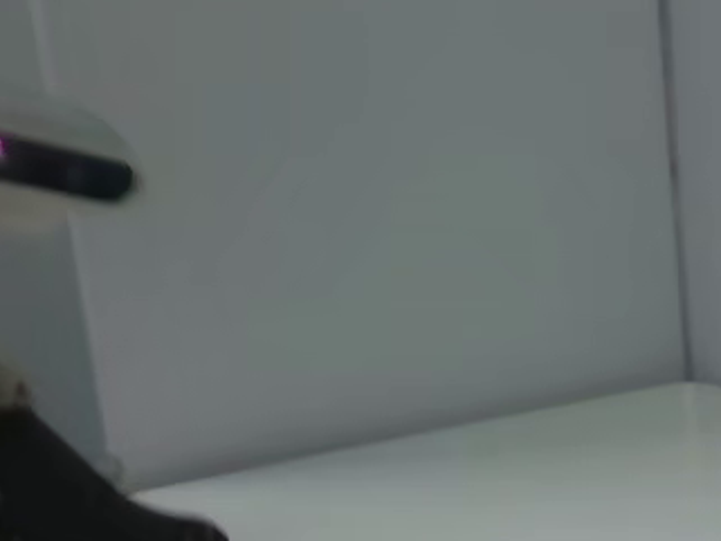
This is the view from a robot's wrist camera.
What is the distance between the camera and the point at column 306, row 299? Use mm.
Answer:
841
Depth to the point at column 484, row 19, please. Use mm.
Answer:
844
How far off is the point at column 95, row 364 from whoever took this picture? Use mm.
Answer:
818
please estimate depth for the point at column 553, row 113
Use mm.
Answer:
867
